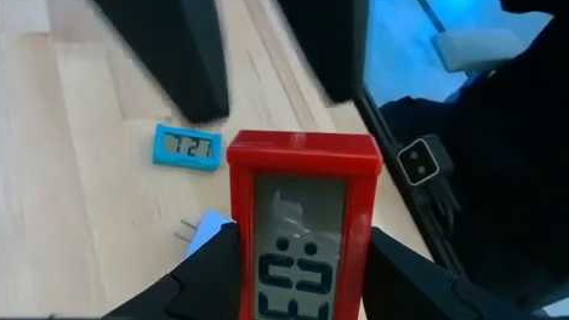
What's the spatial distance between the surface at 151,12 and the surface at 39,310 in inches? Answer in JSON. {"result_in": 11.3}
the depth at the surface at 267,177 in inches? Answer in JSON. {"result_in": 3.6}
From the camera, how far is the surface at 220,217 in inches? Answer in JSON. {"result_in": 13.2}
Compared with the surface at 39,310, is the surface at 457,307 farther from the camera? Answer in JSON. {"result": false}
